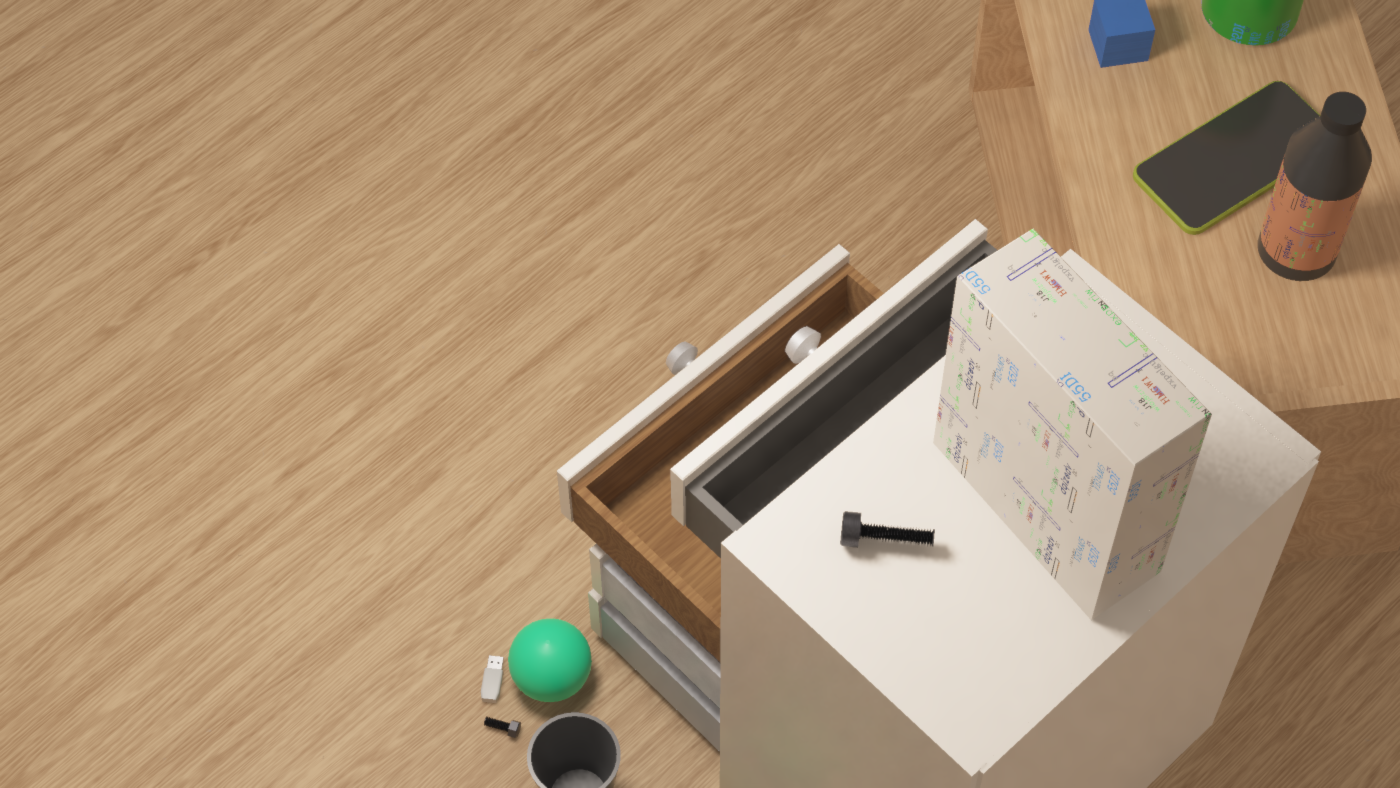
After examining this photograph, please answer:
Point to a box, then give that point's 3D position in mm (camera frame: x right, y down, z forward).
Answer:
(1066,423), at (216, 17, 1527)

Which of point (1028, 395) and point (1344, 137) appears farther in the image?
point (1344, 137)

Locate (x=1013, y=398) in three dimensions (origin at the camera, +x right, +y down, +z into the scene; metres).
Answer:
(0.190, 0.003, 1.572)

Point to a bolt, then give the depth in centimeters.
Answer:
[878,532], 166.7 centimeters

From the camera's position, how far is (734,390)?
2.007 meters

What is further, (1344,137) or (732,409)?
(732,409)

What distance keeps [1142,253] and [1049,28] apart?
0.229 m

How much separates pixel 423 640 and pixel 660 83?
60.2 centimetres

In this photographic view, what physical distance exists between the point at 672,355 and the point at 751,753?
1.022 feet

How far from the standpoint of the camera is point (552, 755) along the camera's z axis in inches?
79.54

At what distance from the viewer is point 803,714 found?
1767 millimetres

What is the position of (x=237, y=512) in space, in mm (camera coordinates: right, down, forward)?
(-389, 100, 2178)

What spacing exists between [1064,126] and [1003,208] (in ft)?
0.851

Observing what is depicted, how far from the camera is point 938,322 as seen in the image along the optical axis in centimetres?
185.4

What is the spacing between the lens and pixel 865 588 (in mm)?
1663

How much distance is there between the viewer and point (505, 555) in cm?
215.6

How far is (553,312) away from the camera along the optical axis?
7.480 feet

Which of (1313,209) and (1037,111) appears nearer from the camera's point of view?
(1313,209)

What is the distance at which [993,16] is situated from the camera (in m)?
2.293
